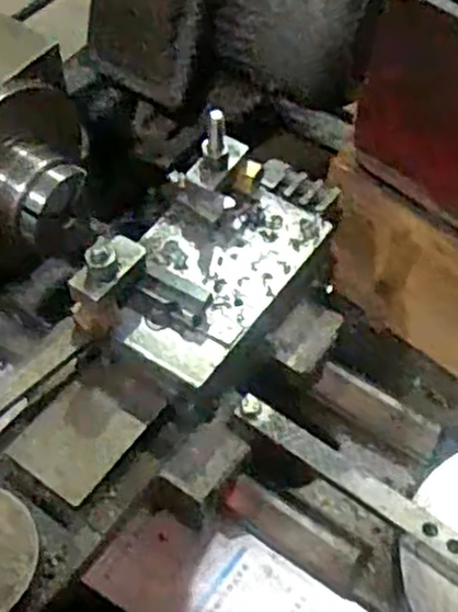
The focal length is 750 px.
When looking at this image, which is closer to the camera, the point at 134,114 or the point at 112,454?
the point at 112,454

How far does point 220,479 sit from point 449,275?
0.29 metres

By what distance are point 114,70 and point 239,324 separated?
39.1 centimetres

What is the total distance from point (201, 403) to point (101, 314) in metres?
0.10

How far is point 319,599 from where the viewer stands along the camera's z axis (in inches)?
22.89

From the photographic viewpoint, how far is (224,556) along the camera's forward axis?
601 millimetres

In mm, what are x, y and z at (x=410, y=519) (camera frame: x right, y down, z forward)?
(119, 141, 502)

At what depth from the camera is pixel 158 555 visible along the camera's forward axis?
0.61 meters

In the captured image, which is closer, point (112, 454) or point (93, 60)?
point (112, 454)

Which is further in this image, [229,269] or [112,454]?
[229,269]

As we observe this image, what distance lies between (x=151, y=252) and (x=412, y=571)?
286 millimetres

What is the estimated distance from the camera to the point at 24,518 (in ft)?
1.54

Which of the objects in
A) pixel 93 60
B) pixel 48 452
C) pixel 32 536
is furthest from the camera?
pixel 93 60

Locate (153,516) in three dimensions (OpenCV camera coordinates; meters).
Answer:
(-0.062, 0.175, 0.613)

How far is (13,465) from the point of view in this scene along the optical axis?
1.653 ft

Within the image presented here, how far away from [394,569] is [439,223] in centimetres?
29.6

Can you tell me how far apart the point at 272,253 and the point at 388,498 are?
19.5cm

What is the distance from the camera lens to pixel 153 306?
1.747 feet

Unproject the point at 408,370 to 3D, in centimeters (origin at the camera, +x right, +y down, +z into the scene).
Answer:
(17.4, 6.4, 75.5)

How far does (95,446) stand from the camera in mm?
514

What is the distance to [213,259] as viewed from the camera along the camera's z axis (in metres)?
0.57

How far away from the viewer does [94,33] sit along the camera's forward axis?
0.78 metres

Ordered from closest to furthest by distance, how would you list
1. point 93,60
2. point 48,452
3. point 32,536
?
point 32,536
point 48,452
point 93,60
